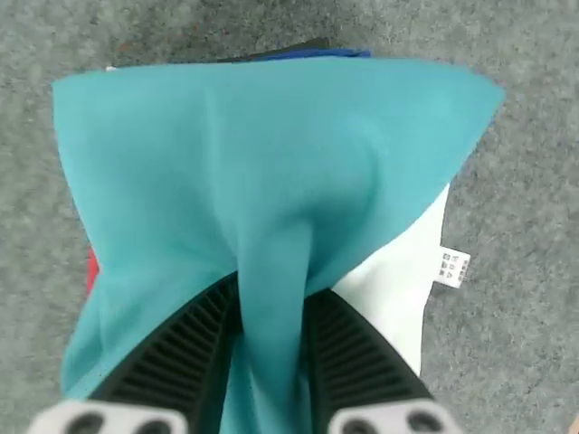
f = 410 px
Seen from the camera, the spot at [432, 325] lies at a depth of 232 millimetres.
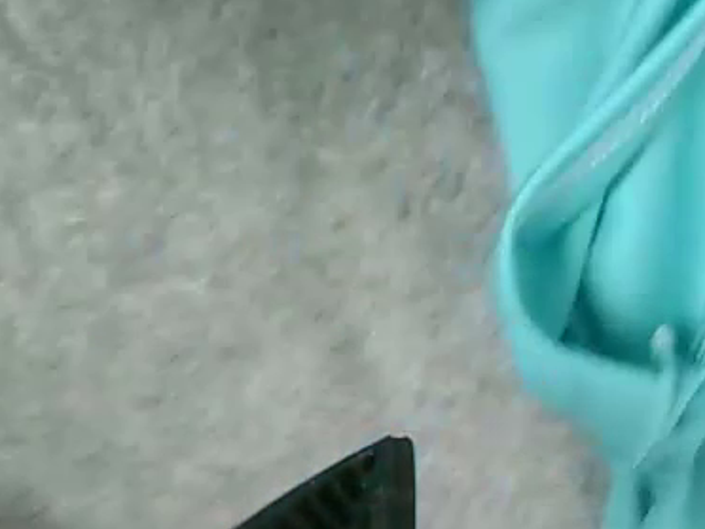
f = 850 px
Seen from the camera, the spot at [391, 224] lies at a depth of 183 millimetres.
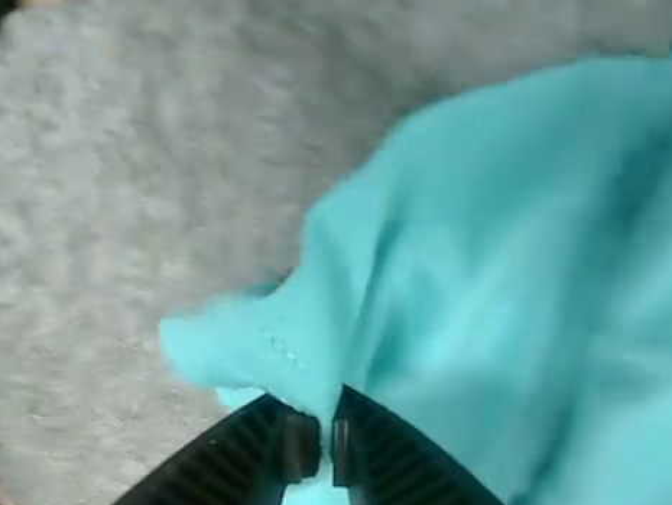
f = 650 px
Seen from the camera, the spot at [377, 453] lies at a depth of 109 millimetres.
